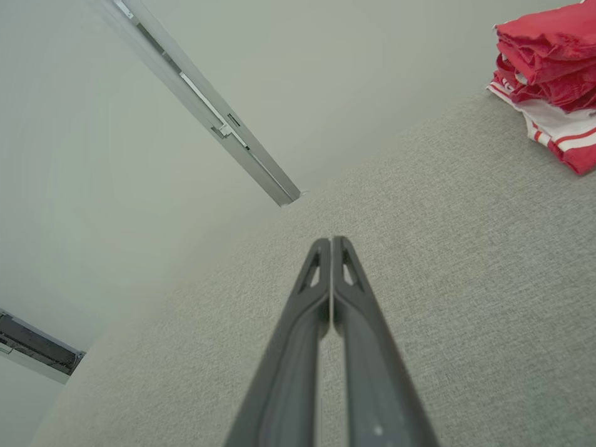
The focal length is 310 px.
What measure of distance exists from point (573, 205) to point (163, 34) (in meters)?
0.737

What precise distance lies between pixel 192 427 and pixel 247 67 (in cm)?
64.5

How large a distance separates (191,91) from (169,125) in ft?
0.322

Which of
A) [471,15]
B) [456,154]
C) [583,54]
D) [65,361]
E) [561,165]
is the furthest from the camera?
[65,361]

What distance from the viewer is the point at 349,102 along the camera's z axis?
69.6 cm

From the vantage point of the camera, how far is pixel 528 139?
0.247 metres

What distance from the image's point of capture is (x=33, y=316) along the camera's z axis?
1.080m

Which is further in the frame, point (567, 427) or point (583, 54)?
point (583, 54)

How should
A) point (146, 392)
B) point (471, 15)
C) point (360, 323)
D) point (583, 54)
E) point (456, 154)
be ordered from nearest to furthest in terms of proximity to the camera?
point (360, 323), point (583, 54), point (456, 154), point (146, 392), point (471, 15)

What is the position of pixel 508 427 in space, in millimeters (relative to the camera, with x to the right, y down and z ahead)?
(100, 97, 138)

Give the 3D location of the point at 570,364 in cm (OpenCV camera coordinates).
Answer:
(13.1, 6.8, 13.7)

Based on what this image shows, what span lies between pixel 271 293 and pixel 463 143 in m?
0.249

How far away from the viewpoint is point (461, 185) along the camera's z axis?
0.847 ft

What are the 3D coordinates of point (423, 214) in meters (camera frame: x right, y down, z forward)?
(0.110, -0.008, 0.264)

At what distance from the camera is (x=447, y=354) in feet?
0.577

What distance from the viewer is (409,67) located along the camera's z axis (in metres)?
0.651

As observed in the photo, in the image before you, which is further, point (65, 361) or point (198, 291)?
point (65, 361)

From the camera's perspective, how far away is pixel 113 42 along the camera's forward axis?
0.643m

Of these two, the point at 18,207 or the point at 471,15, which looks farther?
the point at 18,207

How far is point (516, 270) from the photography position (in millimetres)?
181

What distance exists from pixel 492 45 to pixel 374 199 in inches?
22.21

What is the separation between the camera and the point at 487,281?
0.188 meters
